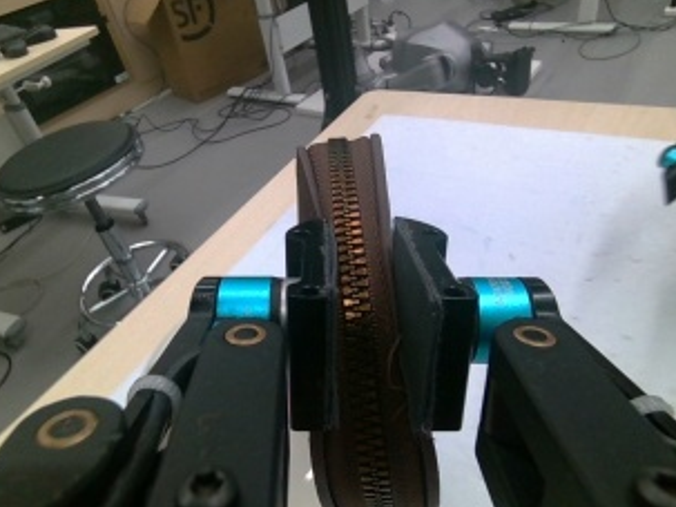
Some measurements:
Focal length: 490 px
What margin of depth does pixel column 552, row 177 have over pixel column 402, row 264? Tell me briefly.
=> Something like 38.1 cm.
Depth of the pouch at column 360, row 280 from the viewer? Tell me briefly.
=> 9.9 cm from the camera.
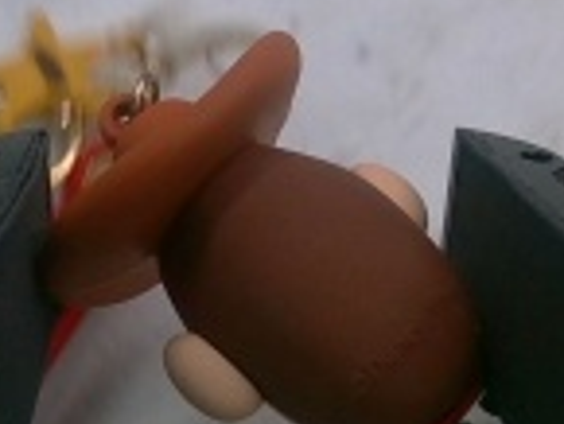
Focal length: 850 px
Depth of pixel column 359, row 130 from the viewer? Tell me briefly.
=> 15.9 cm from the camera.
